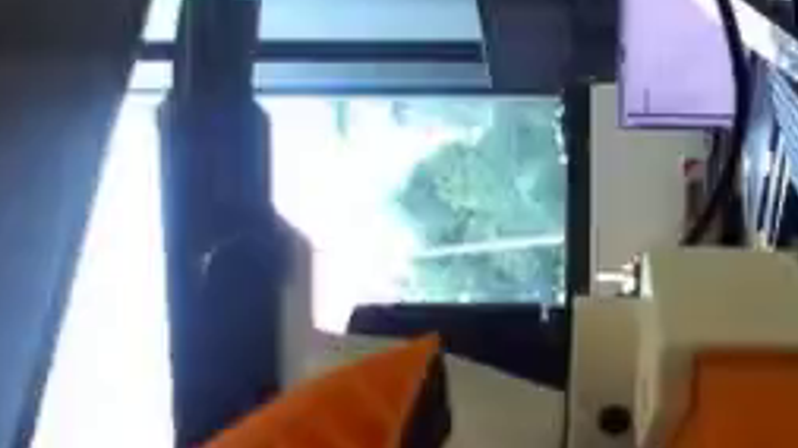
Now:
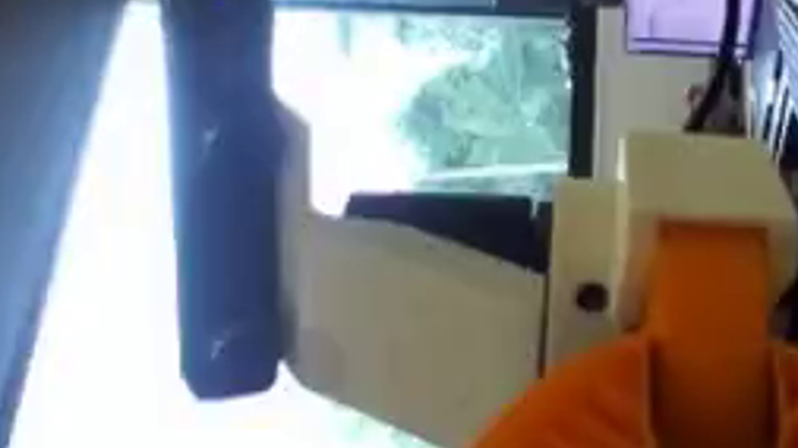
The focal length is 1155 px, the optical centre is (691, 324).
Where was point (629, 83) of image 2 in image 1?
[624, 156]
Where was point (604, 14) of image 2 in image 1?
[597, 90]
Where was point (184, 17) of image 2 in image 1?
[180, 133]
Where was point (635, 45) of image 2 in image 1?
[630, 120]
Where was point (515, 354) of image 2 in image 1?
out of view
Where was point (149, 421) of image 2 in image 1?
out of view
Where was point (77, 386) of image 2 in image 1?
out of view
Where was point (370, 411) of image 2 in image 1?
out of view
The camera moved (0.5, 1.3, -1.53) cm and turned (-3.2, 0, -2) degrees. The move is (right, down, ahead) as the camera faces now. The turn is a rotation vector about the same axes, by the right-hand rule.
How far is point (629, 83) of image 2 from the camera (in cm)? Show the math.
In image 1: (624, 156)
Lens distortion: small
With the camera's turn undone = (624, 156) rotated by (3.2, 0, 2) degrees = (630, 87)
Parallax in y = 87 - 83 = 4 px, too small to triangulate
Depth by eye: about 195.5 cm
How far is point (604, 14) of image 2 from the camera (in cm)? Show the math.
In image 1: (597, 90)
Lens distortion: small
With the camera's turn undone = (597, 90) rotated by (3.2, 0, 2) degrees = (605, 19)
Parallax in y = 19 - 14 = 5 px, too small to triangulate
Depth by eye: about 204.3 cm
